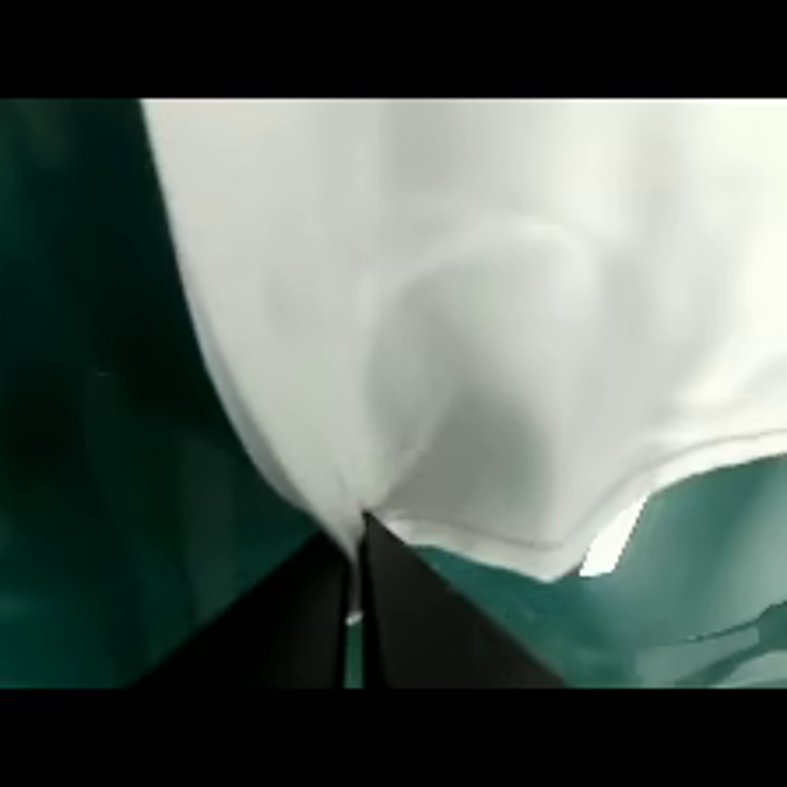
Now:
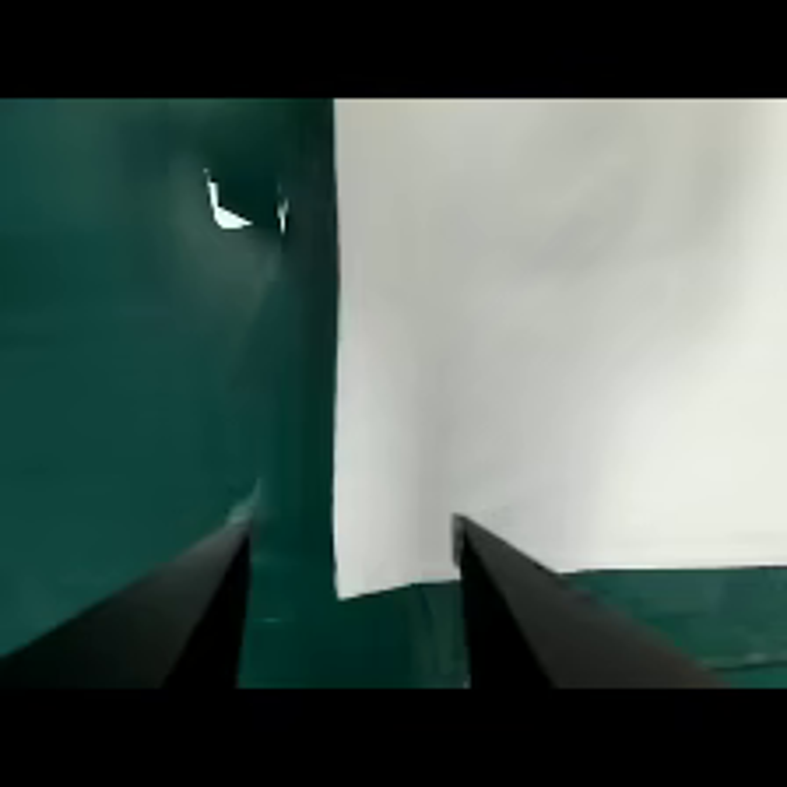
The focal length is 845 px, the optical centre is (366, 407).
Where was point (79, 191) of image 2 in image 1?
out of view
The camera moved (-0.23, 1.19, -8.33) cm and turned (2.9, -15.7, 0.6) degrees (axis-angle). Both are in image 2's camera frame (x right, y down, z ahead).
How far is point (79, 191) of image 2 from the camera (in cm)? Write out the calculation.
Match in image 1: out of view, so can't triangulate
Estimated depth ≈ 20.9 cm
